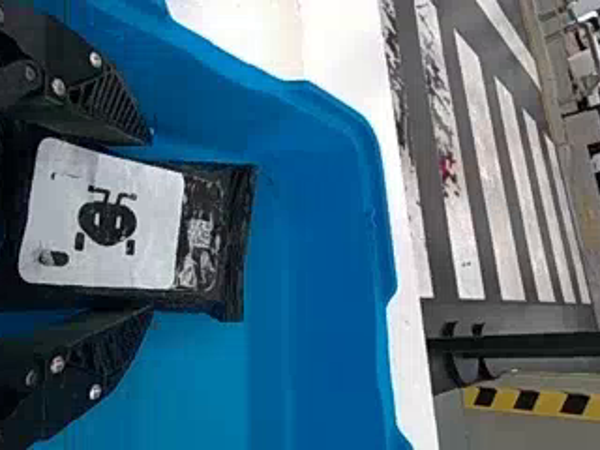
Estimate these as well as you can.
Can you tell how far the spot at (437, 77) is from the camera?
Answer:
2.88 meters
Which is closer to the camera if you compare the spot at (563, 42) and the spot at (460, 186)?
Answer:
The spot at (460, 186)
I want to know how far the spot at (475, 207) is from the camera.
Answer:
2.86 meters
